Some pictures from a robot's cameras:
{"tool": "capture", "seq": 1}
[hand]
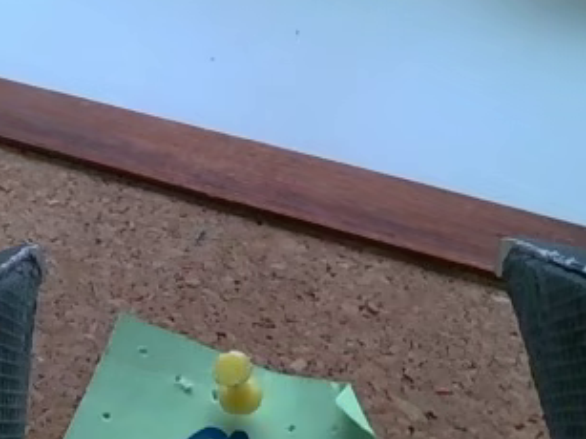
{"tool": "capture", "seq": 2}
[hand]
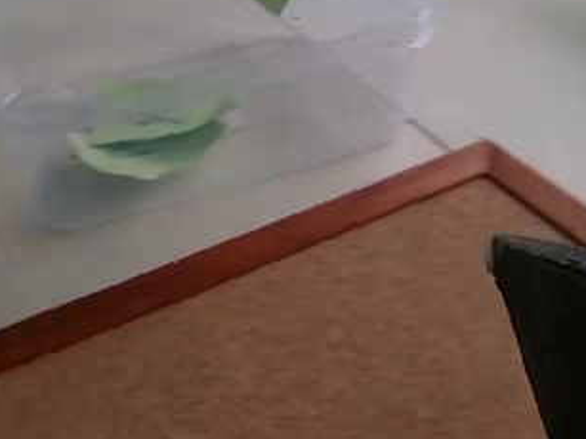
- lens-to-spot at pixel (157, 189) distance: 31.9 centimetres
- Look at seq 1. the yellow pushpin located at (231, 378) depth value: 12.4 centimetres
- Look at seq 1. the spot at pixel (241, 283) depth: 14.9 centimetres
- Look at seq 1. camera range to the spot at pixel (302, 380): 13.6 centimetres
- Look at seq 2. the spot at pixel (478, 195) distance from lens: 32.8 centimetres
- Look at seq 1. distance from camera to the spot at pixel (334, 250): 15.6 centimetres
